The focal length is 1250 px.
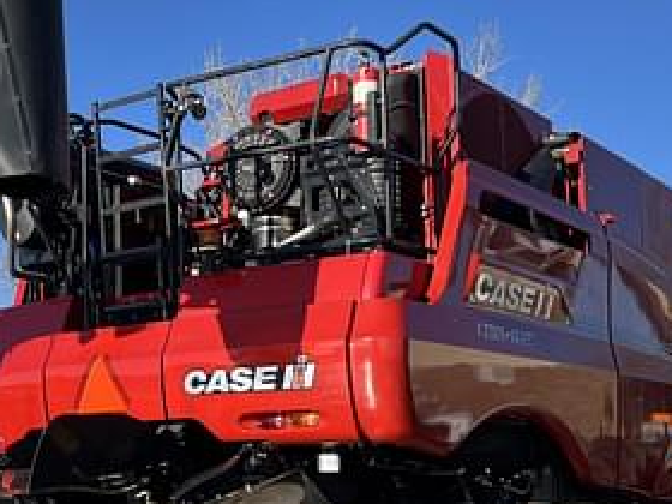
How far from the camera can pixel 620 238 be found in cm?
691

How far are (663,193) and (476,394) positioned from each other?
3466 mm

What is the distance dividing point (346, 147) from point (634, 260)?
2.31m

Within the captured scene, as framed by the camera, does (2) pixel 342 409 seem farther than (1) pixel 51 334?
No

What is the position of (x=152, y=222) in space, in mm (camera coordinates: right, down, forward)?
(-936, -152, 6331)

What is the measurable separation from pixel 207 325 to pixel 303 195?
2.27 ft

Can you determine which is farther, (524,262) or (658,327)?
(658,327)

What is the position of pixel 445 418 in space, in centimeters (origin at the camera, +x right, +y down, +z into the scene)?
(41, 62, 466)

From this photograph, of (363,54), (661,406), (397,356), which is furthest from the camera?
(661,406)

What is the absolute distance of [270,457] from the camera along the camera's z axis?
5086 millimetres

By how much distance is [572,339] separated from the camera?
5.79m

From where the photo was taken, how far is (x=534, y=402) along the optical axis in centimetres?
531

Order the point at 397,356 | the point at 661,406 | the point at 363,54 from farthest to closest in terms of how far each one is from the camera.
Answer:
1. the point at 661,406
2. the point at 363,54
3. the point at 397,356

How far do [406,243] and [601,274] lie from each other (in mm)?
1543

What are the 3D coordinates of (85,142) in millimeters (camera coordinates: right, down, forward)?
(-1193, -519, 5911)

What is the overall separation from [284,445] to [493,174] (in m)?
1.46

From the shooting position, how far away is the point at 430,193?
547cm

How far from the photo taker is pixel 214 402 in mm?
5013

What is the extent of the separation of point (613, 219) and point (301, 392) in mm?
2772

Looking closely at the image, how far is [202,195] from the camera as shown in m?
6.11

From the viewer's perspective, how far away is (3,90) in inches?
160

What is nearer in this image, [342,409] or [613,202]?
[342,409]

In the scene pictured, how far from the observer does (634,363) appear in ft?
21.3
